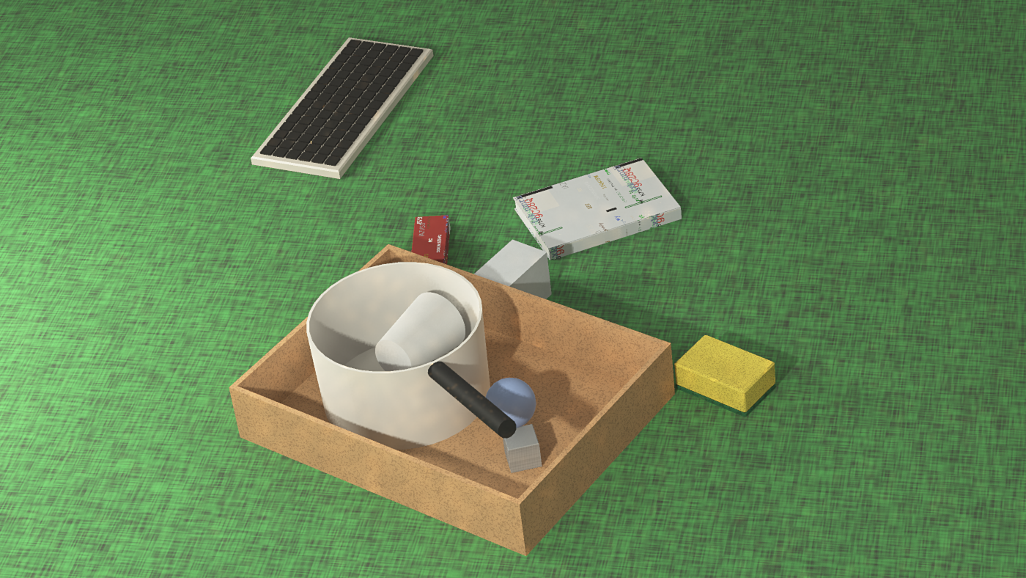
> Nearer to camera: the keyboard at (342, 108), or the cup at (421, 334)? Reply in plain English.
The cup is closer.
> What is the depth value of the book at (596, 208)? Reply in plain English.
3.09 m.
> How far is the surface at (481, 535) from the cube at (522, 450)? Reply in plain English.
approx 0.11 m
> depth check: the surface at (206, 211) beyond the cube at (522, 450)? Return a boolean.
true
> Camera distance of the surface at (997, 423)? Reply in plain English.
2.74 m.
